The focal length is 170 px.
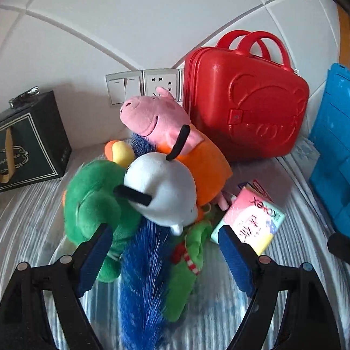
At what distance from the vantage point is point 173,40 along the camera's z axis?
27.5cm

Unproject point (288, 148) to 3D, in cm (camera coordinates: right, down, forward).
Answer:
(29.7, -7.0, 35.3)

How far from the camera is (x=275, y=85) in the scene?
0.23 m

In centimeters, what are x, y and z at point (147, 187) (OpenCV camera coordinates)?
(-2.1, 0.9, 12.6)

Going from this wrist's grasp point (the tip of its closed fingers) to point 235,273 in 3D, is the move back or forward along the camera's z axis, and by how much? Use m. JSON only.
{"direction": "back", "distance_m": 0.051}

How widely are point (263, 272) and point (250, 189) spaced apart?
6.06 inches

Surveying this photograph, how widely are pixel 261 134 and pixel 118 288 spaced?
14.23 inches

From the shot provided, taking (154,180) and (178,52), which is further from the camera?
(178,52)

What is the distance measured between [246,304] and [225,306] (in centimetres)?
3.1

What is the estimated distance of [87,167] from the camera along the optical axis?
151mm

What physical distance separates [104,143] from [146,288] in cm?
36.8

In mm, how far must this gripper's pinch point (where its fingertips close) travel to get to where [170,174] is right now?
41

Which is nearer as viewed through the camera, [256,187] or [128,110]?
[128,110]

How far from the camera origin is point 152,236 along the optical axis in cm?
16.5

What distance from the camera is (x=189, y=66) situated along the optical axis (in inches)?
9.85

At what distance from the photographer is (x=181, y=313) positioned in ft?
0.49

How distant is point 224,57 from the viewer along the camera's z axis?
7.75 inches

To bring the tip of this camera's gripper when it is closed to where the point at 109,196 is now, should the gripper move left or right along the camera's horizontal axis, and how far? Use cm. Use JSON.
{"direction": "left", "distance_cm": 4.3}

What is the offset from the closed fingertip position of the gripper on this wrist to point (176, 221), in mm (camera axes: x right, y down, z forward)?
(11, 3, 22)

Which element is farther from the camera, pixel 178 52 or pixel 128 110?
pixel 178 52

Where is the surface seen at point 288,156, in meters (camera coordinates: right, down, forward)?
(0.319, -0.055, 0.381)

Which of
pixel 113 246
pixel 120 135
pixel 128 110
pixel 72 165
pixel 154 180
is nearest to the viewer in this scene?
pixel 154 180

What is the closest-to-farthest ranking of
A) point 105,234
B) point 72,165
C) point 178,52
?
point 105,234, point 178,52, point 72,165

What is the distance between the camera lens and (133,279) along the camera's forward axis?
0.14m

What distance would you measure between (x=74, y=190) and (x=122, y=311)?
0.460 feet

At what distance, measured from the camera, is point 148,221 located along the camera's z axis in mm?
169

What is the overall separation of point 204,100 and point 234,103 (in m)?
0.05
